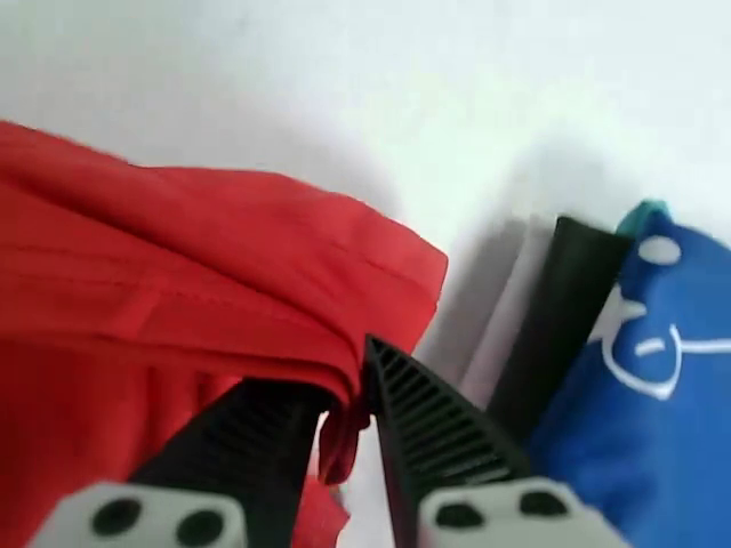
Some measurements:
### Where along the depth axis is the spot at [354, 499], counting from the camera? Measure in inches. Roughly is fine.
8

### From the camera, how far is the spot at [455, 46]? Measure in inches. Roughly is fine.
8

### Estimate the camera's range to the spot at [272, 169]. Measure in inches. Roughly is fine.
8

